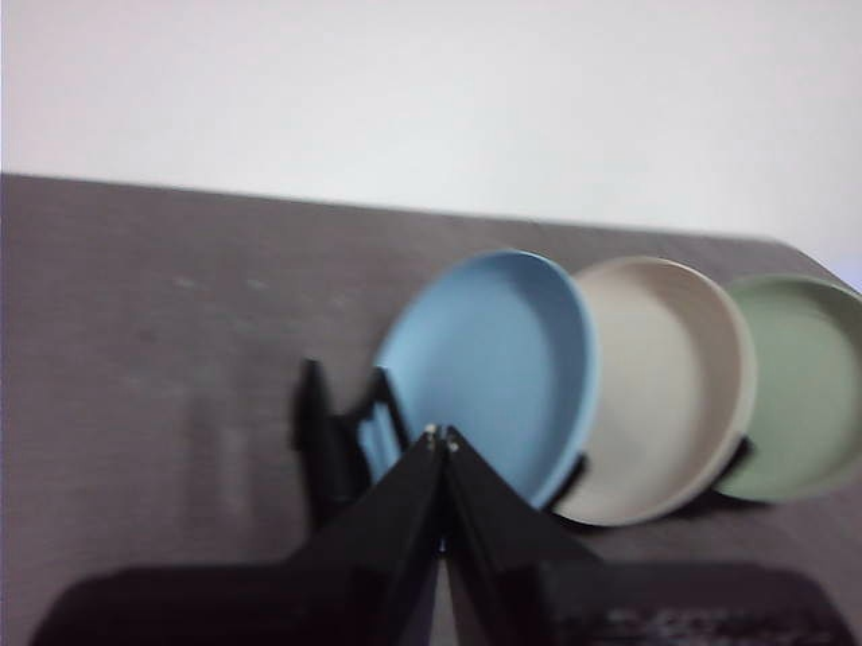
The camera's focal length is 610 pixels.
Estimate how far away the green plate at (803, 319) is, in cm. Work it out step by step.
Physical size ≈ 19.2 cm
Opposite edges: (787, 498), (801, 276)
Apparent size = √((801 − 787)² + (498 − 276)²) = 222 px
Distance = focal length × physical size / apparent size = 610 × 19.2 / 222 = 52.8 cm
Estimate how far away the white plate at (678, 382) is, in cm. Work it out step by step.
Physical size ≈ 18.4 cm
Opposite edges: (649, 519), (670, 261)
Apparent size = √((670 − 649)² + (519 − 261)²) = 259 px
Distance = focal length × physical size / apparent size = 610 × 18.4 / 259 = 43.3 cm
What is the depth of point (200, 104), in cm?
68.1
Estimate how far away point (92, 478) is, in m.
0.393
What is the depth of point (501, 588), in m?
0.071
